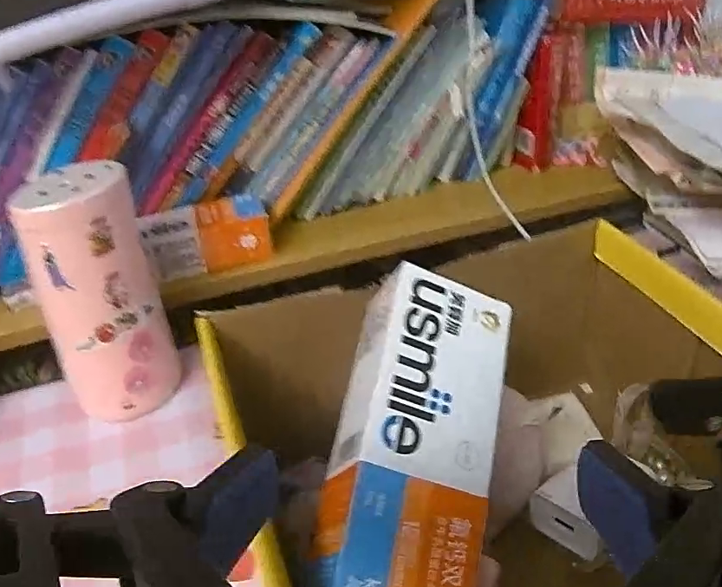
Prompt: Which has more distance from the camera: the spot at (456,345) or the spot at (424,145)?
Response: the spot at (424,145)

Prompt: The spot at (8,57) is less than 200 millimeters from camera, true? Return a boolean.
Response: false

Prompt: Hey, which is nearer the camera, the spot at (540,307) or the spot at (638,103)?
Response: the spot at (540,307)

